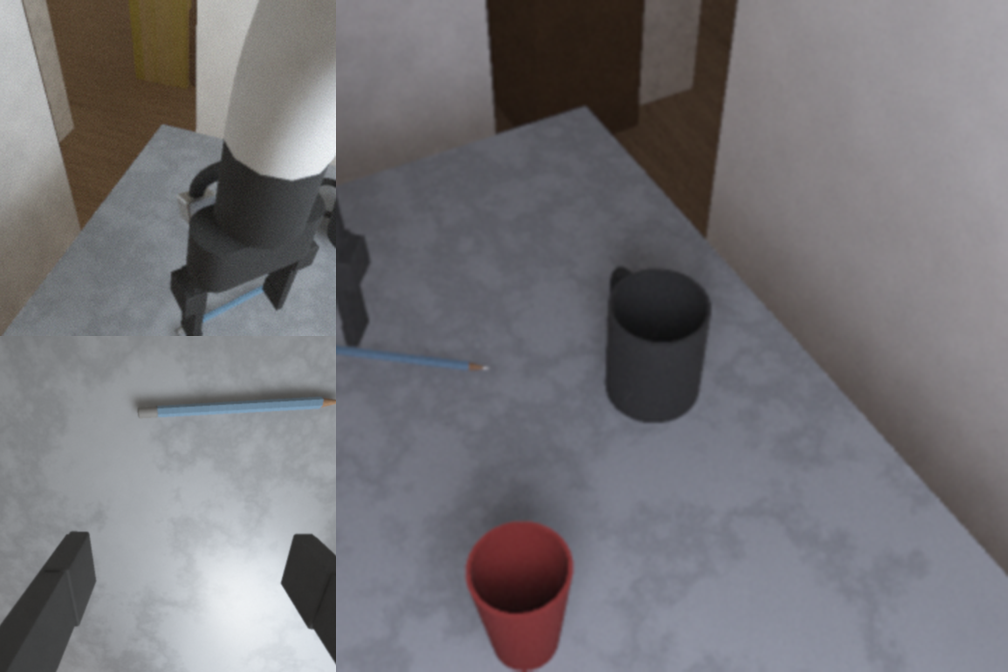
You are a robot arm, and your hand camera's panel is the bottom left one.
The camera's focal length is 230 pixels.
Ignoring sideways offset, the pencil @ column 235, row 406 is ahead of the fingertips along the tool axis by 0.10 meters.
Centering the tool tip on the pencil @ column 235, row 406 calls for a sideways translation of 0.04 meters right.
